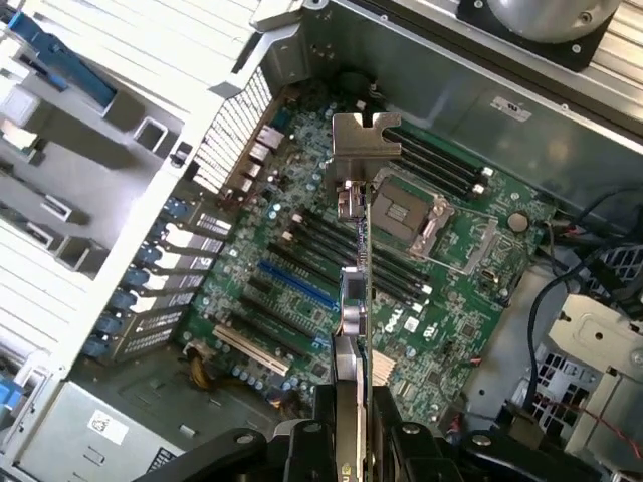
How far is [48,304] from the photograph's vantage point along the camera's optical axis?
0.45 meters

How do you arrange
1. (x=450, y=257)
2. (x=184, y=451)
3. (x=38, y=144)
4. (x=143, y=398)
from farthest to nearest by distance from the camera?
(x=38, y=144)
(x=450, y=257)
(x=143, y=398)
(x=184, y=451)

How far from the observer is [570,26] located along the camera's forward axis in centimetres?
42.1

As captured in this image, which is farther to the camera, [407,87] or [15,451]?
[407,87]

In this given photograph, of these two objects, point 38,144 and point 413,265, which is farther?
point 38,144

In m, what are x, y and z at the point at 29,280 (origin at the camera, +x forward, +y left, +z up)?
(0.456, 0.340, -0.041)

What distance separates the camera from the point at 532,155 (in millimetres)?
345

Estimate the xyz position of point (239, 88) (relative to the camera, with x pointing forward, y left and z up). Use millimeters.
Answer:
(290, 60, 116)

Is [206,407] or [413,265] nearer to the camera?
[206,407]

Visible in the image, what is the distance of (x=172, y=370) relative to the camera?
36.7cm

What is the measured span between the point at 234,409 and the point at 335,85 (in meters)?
0.34

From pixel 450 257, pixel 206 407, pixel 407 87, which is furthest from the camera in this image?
pixel 450 257

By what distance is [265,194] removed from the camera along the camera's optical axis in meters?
0.41

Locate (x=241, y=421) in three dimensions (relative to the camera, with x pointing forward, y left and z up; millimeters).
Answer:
(344, 69, -154)

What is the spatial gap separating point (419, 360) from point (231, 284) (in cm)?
20.8

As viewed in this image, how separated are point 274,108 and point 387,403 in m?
0.35

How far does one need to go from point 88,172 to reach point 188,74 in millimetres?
163

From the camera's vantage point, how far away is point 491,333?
392 millimetres

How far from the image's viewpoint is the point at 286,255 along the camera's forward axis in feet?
1.34

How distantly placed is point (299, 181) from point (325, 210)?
0.04 m

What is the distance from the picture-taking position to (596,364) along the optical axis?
305 mm

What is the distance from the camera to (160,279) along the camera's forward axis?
321 mm

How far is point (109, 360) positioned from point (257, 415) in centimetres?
14.2
